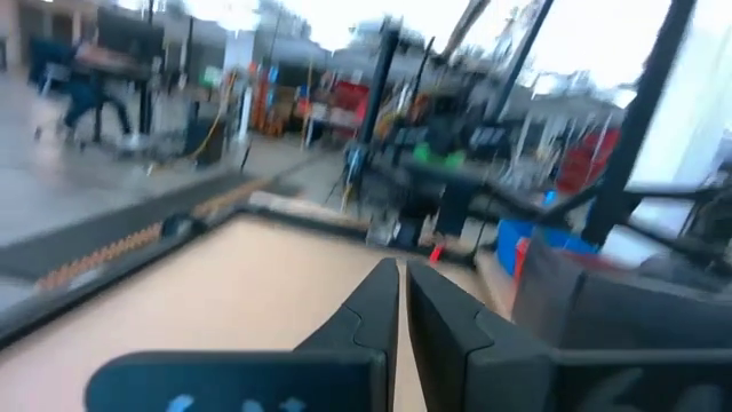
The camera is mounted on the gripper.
Assess if point x=92, y=277 is at a larger distance from the camera than point x=73, y=206.
1: Yes
2: No

2

Which sits closer to the camera, point x=97, y=129 or point x=213, y=308, in this frame?
1: point x=213, y=308
2: point x=97, y=129

1

Depth-wise, how much farther is point x=189, y=32 than point x=542, y=17?
1: 5239 millimeters
2: 2610 millimeters

2

Depth to point x=581, y=296, please.
1: 686 millimeters
2: 1306 millimeters
3: 2484 millimeters
4: 361 millimeters

4

